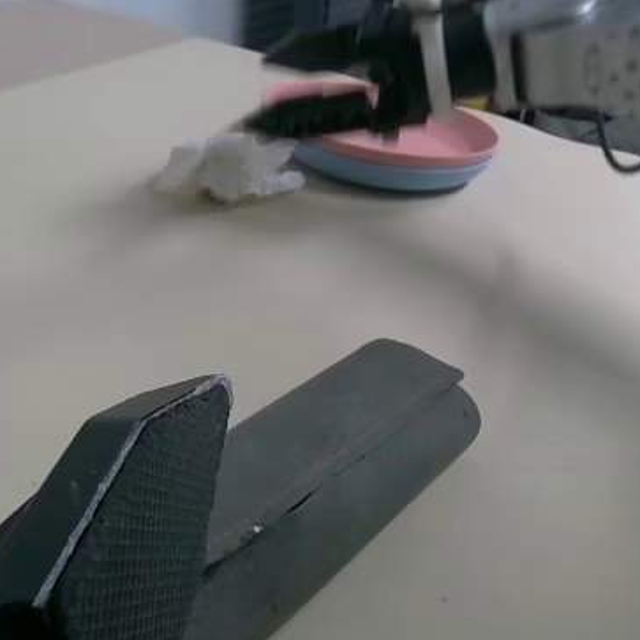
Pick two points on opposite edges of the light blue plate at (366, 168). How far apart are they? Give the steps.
True span ≈ 13.3 cm
Edges: (301, 162), (471, 179)
Span in pixels = √((471 − 301)² + (179 − 162)²) = 171 px
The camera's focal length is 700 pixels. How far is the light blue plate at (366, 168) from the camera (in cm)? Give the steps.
Depth = focal length × true span / span in pixels = 700 × 13.3 / 171 = 54.4 cm
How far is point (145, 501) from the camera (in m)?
0.073
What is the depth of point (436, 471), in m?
0.269
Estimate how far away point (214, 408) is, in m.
0.097
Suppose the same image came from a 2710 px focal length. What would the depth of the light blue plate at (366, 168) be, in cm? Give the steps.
Depth = focal length × true span / span in pixels = 2710 × 13.3 / 171 = 210.8 cm
